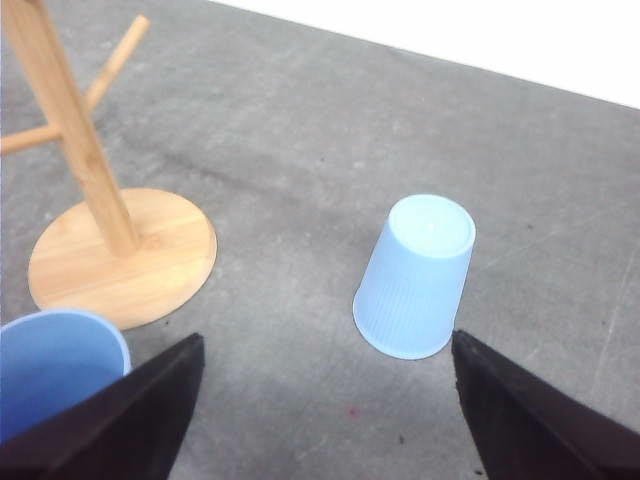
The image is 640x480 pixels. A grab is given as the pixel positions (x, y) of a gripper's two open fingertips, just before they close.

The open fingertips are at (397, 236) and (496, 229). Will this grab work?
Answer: No

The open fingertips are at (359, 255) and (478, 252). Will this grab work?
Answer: Yes

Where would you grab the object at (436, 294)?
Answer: [[361, 244], [480, 284]]

